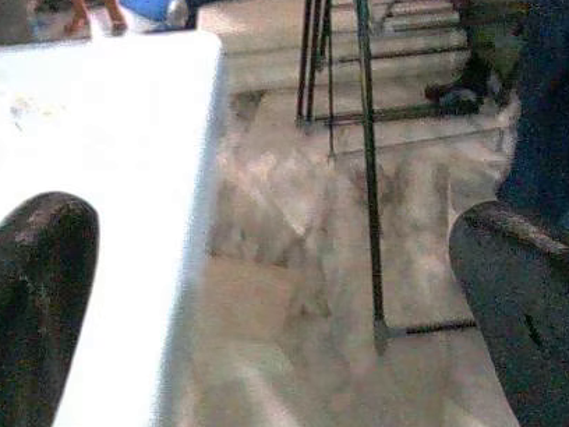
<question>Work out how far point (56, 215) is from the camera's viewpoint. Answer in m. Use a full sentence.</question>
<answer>Point (56, 215) has a depth from the camera of 0.081 m.</answer>
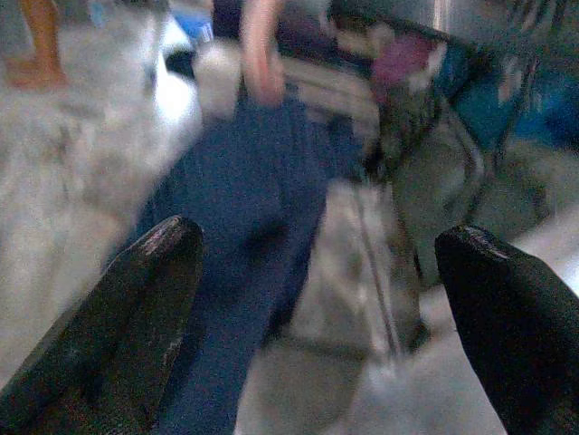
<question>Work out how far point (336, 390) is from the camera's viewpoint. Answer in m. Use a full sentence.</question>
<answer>Point (336, 390) has a depth from the camera of 0.871 m.</answer>
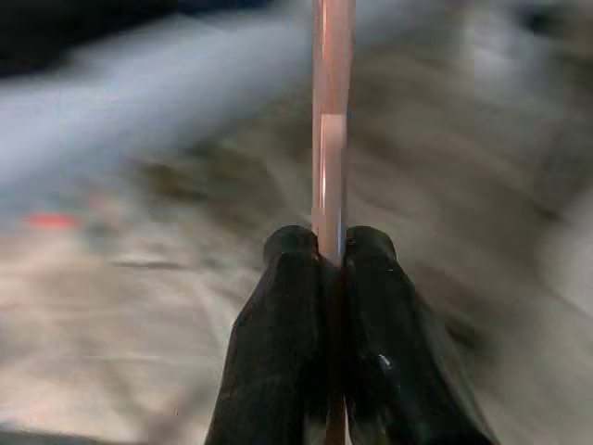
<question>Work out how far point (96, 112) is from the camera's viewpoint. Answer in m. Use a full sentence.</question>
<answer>Point (96, 112) has a depth from the camera of 0.308 m.</answer>
